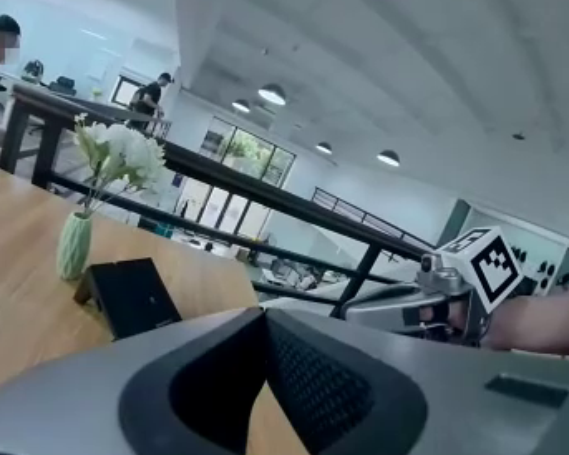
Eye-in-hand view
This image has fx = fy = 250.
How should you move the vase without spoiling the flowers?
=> Grip the vase body gently and keep it upright.
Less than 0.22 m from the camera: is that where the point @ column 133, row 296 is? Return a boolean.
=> False
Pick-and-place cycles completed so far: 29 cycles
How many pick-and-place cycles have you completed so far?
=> I have completed 29 cycles so far.
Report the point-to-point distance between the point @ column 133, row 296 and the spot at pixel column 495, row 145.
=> 6.43 m.
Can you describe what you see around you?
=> I'm over a wooden table beside a dark railing, with a green vase of white flowers and a black angular object on the tabletop. A second gripper-like device with a black-and-white marker cube is on the right, near a person's arm. Beyond the railing is a bright indoor space with hanging lamps, large windows and people in the background.
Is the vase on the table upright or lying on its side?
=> The vase is standing upright.
